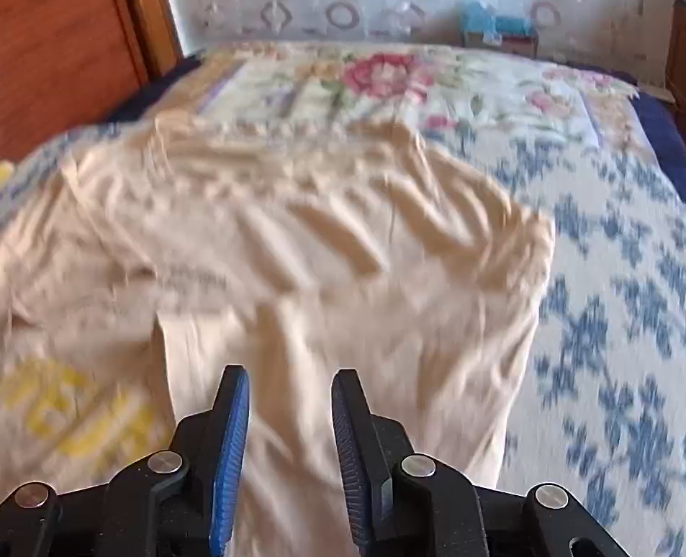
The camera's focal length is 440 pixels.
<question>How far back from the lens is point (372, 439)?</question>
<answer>Depth: 8.4 cm.</answer>
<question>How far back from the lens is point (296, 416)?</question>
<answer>Depth: 18.8 cm.</answer>
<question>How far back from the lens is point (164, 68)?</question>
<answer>Depth: 125.6 cm.</answer>
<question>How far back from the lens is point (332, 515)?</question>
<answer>Depth: 15.6 cm.</answer>
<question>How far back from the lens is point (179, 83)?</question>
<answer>Depth: 106.8 cm.</answer>
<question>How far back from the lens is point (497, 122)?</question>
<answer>Depth: 89.9 cm.</answer>
